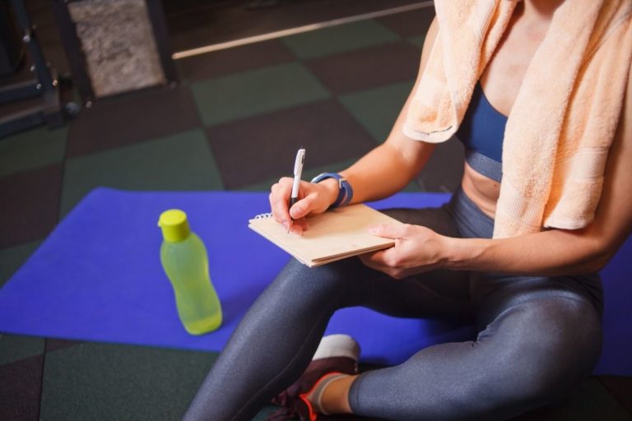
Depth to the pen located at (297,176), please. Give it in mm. The camera is 1104 mm from the pen located at (297,176).
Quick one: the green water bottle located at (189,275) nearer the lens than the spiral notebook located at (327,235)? No.
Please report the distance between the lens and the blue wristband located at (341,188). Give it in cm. It's about 118.2 cm away.
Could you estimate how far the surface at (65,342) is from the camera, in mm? Looks like 1466 mm.
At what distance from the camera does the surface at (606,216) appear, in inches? Depth: 42.0 in.
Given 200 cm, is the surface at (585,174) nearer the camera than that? Yes.
